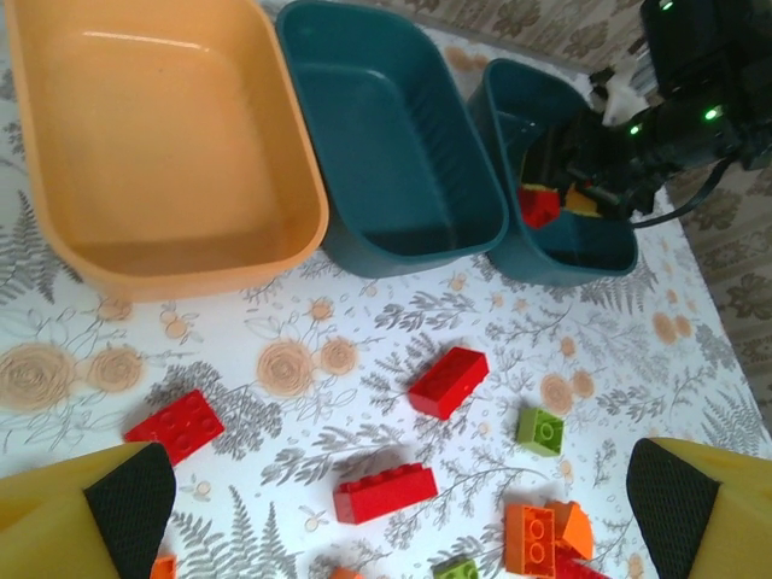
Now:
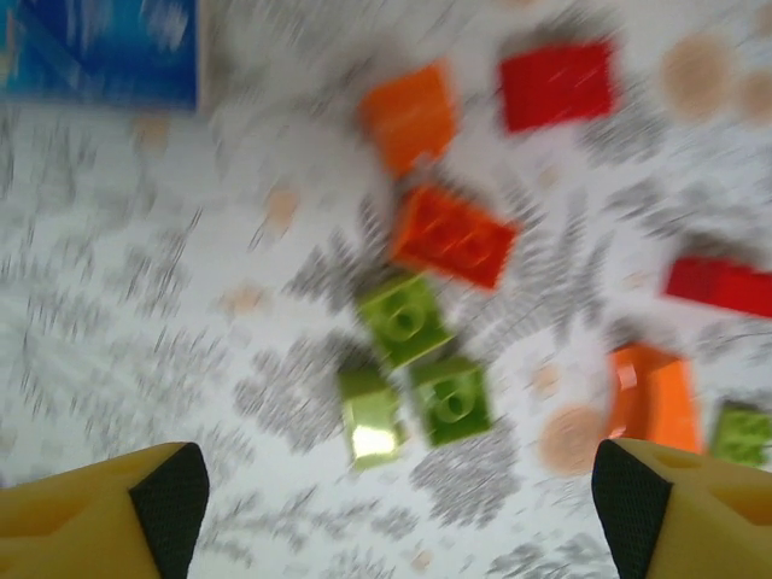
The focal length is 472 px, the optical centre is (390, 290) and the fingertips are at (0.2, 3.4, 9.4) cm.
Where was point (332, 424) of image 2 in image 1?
out of view
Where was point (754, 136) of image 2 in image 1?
[348, 380]
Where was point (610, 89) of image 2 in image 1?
[217, 413]
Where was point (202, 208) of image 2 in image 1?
out of view
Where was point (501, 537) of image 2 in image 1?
out of view
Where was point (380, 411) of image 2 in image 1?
out of view
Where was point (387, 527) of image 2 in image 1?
out of view
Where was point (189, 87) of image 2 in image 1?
out of view
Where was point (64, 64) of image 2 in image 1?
out of view
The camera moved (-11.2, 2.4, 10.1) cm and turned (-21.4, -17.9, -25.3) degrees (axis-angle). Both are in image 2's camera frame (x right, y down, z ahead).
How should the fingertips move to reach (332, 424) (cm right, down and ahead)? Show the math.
In image 1: out of view, so can't triangulate
Depth ≈ 22.0 cm
Right of the camera = (x − centre x) × depth / focal length = (332 − 390) × 22.0 / 472 = -2.7 cm
Down from the camera = (y − centre y) × depth / focal length = (424 − 290) × 22.0 / 472 = 6.2 cm
Offset = (right, down, depth) − fingertips = (-2.7, 6.2, 22.0) − (0.2, 3.4, 9.4) = (-2.9, 2.8, 12.6) cm
Between the fingers? no
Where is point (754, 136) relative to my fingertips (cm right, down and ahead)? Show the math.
In image 1: (348, 380)
Lens distortion: small
With the camera's turn undone = (348, 380) rotated by (21.4, 17.9, 25.3) degrees = (498, 212)
Parallax in x = 498 − 754 = -256 px
Pixels from centre = 498 − 390 = 108 px
Depth = (focal length × move right − pixels from centre × move ahead) / parallax = (472 × (-11.2) − 108 × 10.1) / (-256) = (-5286.4 − 1090.8) / (-256) = -6377.2 / (-256) = 24.9 cm
Right of the camera ≈ 19.5 cm
Down from the camera ≈ -8.2 cm
Offset = (right, down, depth) − fingertips = (19.5, -8.2, 24.9) − (0.2, 3.4, 9.4) = (19.3, -11.6, 15.5) cm
Between the fingers? no
